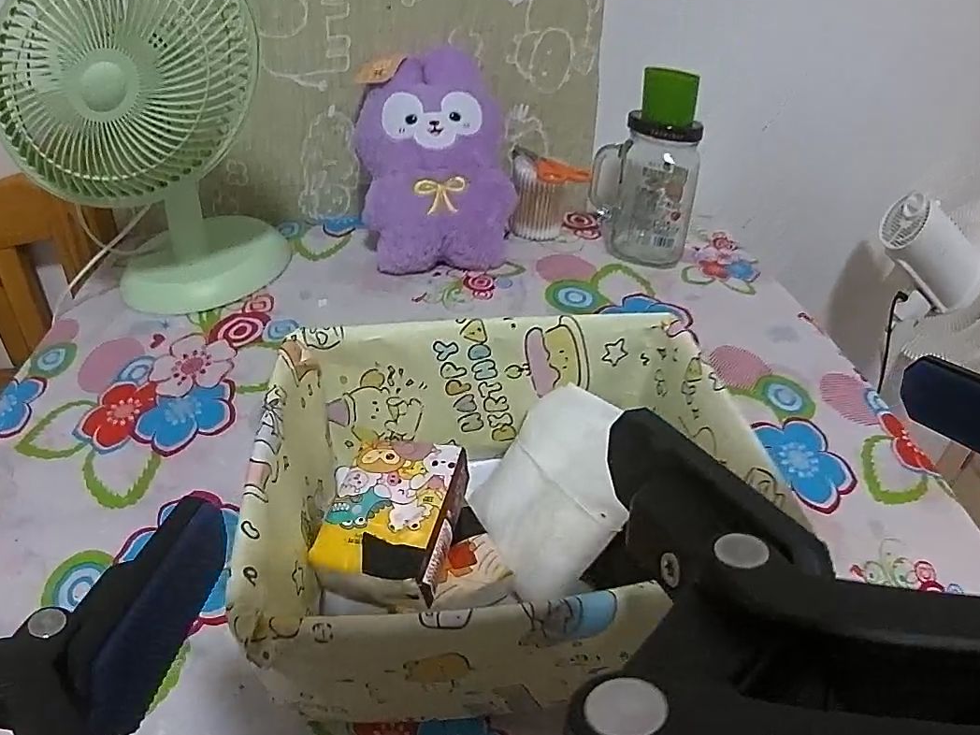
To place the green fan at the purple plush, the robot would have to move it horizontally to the right in the image.
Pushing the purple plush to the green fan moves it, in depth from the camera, closer
